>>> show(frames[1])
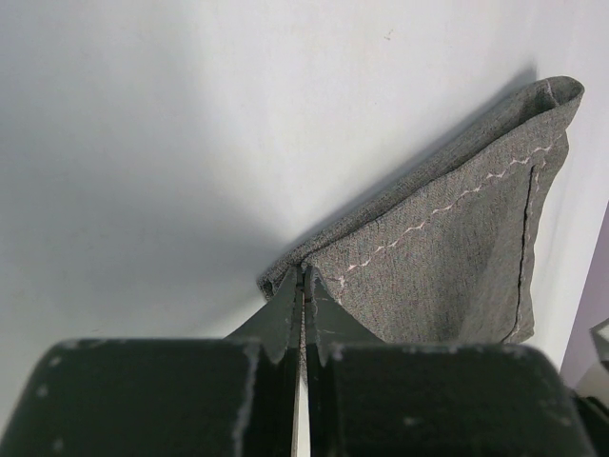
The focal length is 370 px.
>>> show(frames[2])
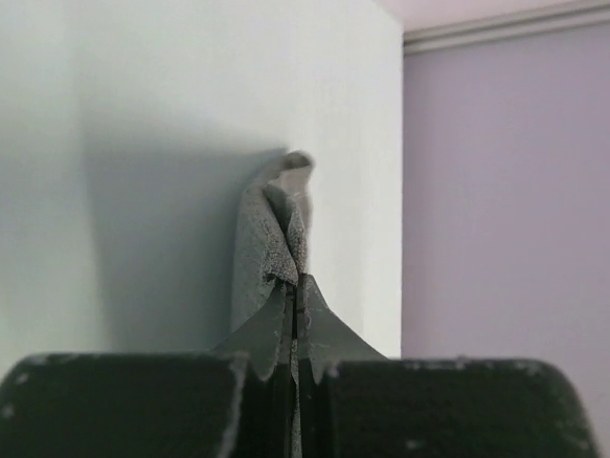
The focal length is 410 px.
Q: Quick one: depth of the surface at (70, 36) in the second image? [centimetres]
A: 18 cm, roughly.
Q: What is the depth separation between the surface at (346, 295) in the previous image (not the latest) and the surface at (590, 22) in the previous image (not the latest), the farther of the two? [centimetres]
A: About 12 cm further away.
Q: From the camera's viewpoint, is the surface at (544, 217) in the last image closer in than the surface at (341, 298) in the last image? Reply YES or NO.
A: NO
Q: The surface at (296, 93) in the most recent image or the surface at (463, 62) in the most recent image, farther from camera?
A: The surface at (463, 62) in the most recent image is deeper.
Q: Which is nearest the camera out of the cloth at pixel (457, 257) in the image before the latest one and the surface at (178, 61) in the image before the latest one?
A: the surface at (178, 61) in the image before the latest one
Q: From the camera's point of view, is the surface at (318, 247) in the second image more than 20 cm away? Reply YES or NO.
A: YES
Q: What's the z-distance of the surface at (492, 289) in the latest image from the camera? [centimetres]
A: Around 70 cm.
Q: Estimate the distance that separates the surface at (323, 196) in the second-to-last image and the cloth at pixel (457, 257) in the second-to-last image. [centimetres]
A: It's about 12 cm.
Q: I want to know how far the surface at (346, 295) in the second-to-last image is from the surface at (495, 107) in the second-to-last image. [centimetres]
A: 15 cm or so.
